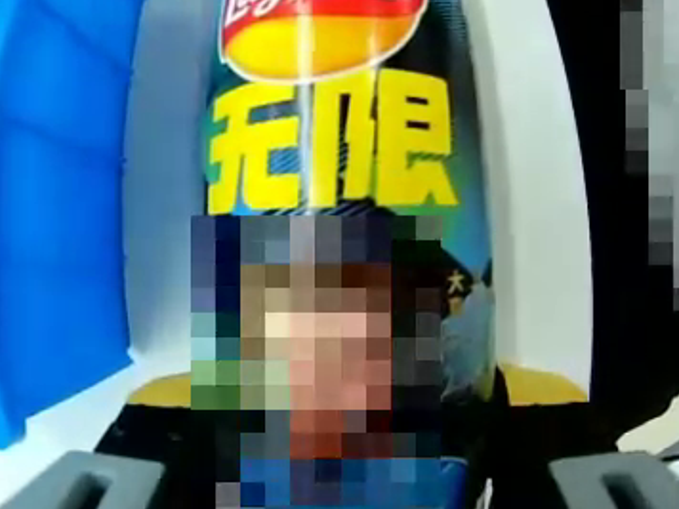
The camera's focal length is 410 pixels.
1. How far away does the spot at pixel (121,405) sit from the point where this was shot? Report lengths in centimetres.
13.7
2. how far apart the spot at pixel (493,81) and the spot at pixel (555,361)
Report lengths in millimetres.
103
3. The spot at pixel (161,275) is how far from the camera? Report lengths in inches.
5.2
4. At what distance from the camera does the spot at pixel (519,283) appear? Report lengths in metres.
0.127
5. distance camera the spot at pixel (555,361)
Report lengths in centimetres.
12.7
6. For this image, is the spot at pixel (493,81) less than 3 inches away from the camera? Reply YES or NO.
NO
